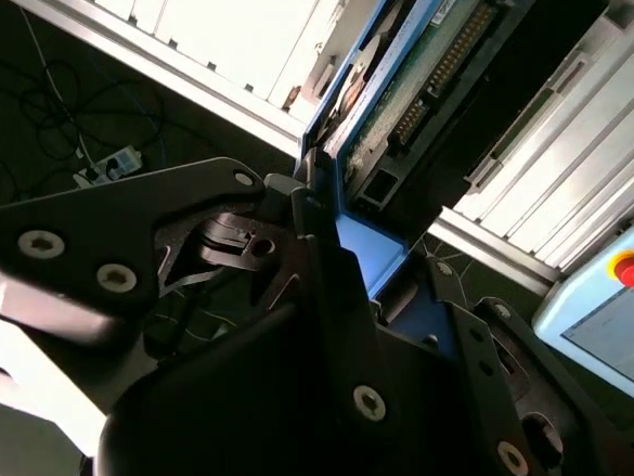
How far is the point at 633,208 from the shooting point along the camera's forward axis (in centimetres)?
45.1

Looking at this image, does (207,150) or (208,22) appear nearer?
(208,22)

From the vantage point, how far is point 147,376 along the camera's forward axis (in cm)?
6.4

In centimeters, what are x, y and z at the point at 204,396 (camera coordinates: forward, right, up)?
(6.4, -1.7, -2.4)

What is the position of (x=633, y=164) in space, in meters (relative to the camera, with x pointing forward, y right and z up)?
(0.429, 0.319, 0.074)

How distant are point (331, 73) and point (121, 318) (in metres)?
0.36

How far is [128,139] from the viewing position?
1292mm

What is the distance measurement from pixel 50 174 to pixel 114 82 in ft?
1.26

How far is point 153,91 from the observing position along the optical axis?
3.999ft

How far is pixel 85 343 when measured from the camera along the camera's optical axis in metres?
0.07

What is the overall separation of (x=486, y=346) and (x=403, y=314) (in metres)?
0.03

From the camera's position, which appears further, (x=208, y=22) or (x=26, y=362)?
(x=208, y=22)

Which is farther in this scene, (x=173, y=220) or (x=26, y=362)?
(x=173, y=220)

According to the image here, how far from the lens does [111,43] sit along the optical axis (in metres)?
0.39

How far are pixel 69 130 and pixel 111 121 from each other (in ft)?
0.44

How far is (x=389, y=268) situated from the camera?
0.14 meters

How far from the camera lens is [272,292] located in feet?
0.34

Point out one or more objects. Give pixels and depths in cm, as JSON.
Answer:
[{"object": "disk", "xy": [444, 62], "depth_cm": 11.6}]
